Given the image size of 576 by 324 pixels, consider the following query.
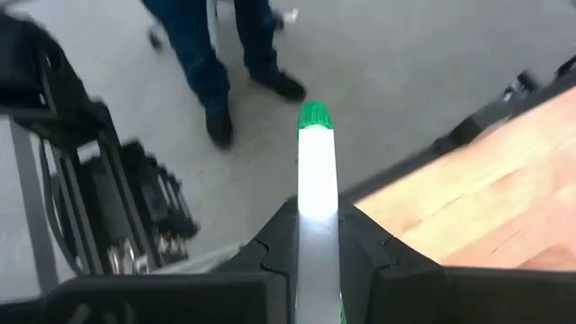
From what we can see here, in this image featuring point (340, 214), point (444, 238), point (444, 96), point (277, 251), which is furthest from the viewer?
point (444, 96)

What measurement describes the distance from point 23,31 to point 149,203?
215 millimetres

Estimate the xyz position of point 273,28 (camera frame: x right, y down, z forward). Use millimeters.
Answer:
(-50, -551, 1181)

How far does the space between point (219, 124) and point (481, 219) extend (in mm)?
1072

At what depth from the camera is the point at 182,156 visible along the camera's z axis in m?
1.284

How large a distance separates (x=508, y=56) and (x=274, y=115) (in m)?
1.201

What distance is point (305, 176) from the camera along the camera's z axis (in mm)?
104

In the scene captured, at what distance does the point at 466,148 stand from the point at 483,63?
135.2 cm

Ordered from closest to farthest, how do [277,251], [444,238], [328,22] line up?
[277,251]
[444,238]
[328,22]

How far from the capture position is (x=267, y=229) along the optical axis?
3.12 inches

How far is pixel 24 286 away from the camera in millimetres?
1124

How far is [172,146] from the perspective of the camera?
51.24 inches

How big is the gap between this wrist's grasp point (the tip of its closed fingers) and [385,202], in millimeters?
281

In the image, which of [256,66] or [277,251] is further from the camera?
[256,66]

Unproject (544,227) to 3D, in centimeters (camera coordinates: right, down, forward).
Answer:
(31.5, 7.7, 35.0)

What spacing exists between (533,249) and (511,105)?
17.7 centimetres

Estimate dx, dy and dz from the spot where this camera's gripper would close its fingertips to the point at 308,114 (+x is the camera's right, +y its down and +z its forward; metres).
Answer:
(-0.001, -0.039, 0.011)

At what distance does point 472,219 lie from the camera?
0.355 metres

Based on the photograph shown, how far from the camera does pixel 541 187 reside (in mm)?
367

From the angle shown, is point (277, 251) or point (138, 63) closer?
point (277, 251)

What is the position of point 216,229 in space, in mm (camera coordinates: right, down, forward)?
(-278, 262, 1174)

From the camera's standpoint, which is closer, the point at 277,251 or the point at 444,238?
the point at 277,251

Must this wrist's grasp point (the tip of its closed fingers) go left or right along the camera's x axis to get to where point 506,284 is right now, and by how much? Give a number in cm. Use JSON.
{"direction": "right", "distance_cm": 1.6}

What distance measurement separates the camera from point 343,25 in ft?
4.976

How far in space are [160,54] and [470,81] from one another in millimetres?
1531

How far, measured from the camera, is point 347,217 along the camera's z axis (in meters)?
0.088

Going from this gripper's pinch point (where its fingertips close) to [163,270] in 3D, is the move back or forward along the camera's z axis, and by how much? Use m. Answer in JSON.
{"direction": "forward", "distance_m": 0.214}
